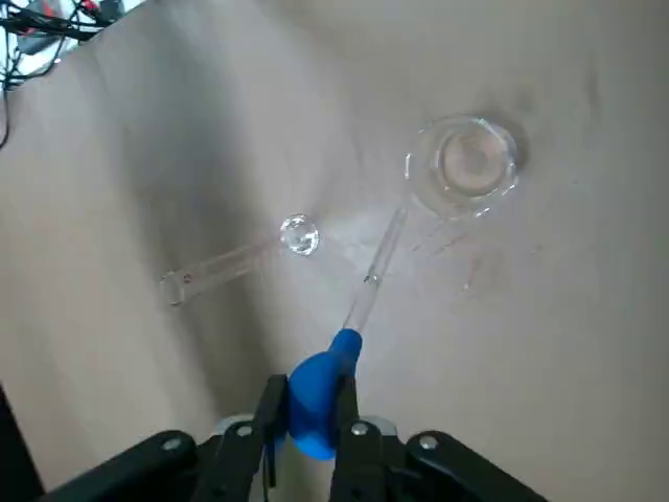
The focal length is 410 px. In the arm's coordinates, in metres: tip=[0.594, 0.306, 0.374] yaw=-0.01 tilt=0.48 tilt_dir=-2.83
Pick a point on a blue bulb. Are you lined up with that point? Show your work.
Blue bulb: pixel (313, 393)
Going straight down, the gripper lands at: (470, 224)
Error right in the image: about 0.006 m (as if seen from straight overhead; perspective puts the point's pixel left of the landing spot)
Error up in the image: about 0.009 m (as if seen from straight overhead; perspective puts the point's pixel below the landing spot)
Image right, in the arm's axes = (cos(yaw), sin(yaw)) = (cos(-0.01), sin(-0.01)) = (1.000, -0.010)
Image up, in the arm's axes = (-sin(yaw), cos(yaw)) = (0.010, 1.000)
Move = error right * image right + error up * image up = 0.006 * (1.000, -0.010) + 0.009 * (0.010, 1.000) = (0.006, 0.009) m
Target = tip + move = (0.594, 0.306) + (0.006, 0.009) = (0.600, 0.315) m
Length of the move = sqrt(0.006^2 + 0.009^2) = 0.011 m
Lined up (within 0.02 m)? 0.011 < 0.02, so yes
